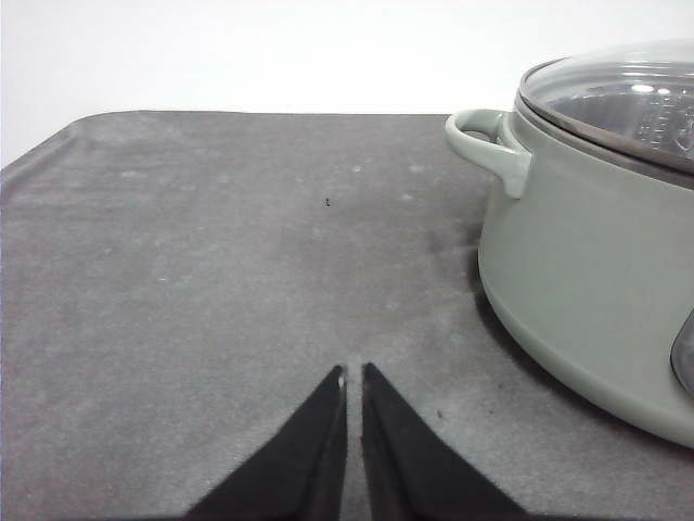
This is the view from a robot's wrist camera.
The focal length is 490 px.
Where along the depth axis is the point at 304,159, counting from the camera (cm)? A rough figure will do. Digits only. 57
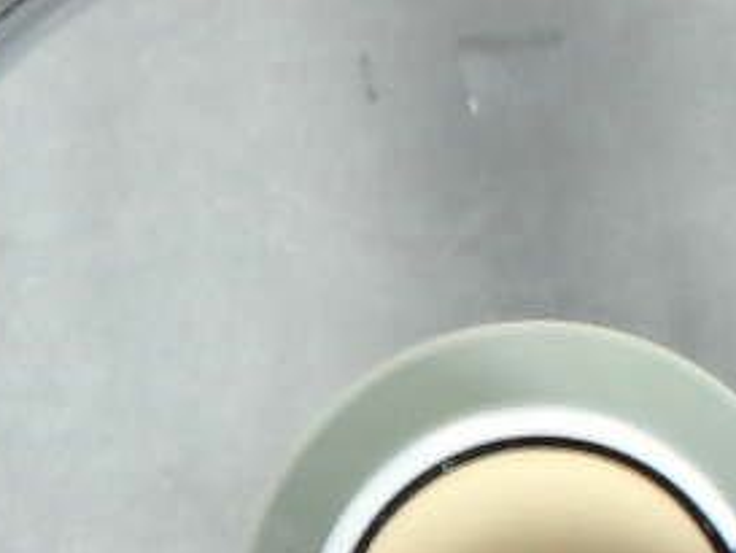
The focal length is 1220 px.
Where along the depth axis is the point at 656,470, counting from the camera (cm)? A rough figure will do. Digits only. 10
